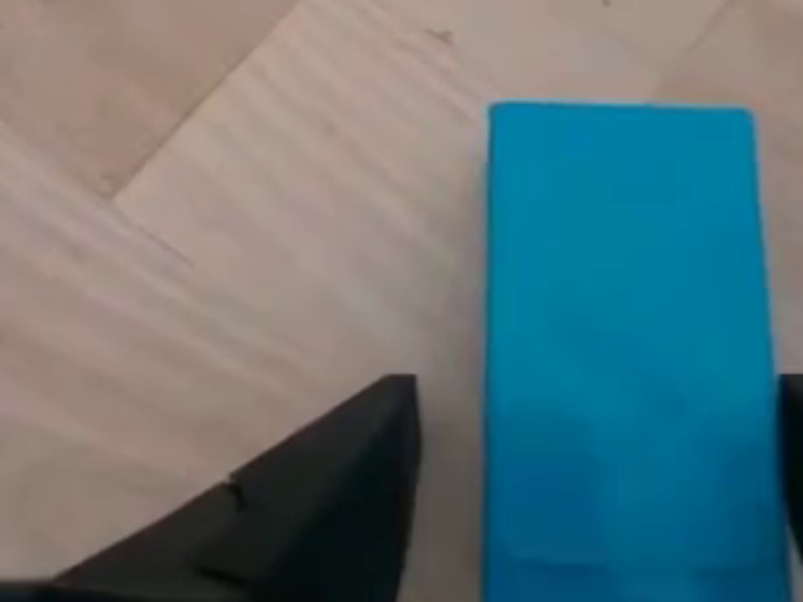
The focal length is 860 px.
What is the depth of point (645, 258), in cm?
10.1
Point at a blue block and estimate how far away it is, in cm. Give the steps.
Pixel: (632, 494)
Opposite edges: (486, 360), (772, 360)
Span in pixels = 772 - 486 = 286 px
True span ≈ 3.3 cm
Distance from the camera = focal length × true span / span in pixels = 860 × 3.3 / 286 = 9.9 cm
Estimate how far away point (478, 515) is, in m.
0.115
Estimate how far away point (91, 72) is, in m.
0.127
